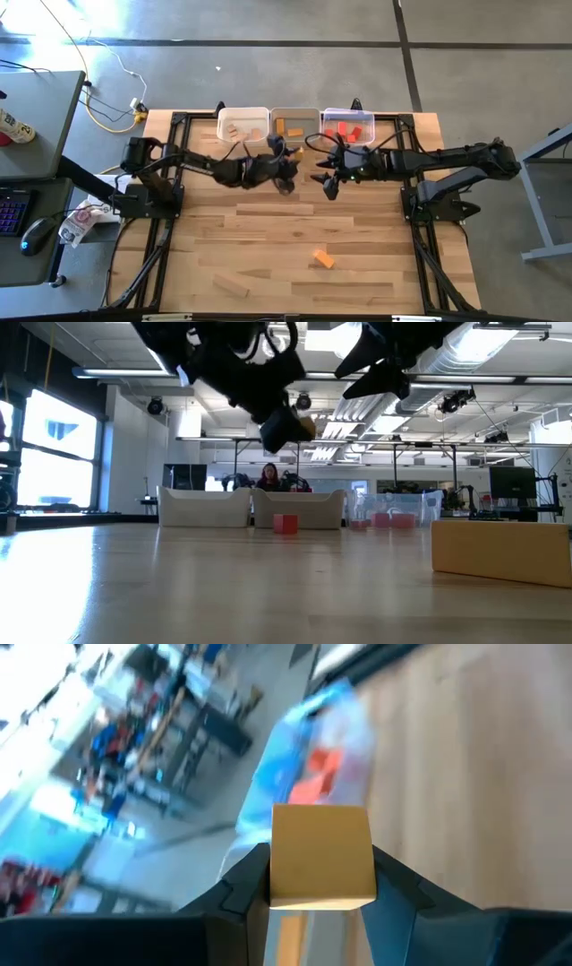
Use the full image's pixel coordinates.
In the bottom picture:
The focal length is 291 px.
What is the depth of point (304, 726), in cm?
45.2
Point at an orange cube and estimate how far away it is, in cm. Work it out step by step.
Location: (323, 856)
Edge pixels: (271, 857), (373, 857)
Size in pixels = 373 - 271 = 102 px
Real size ≈ 3.1 cm
Distance = focal length * real size / size in pixels = 291 * 3.1 / 102 = 8.8 cm
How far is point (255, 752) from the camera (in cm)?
330.8
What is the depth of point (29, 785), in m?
3.364
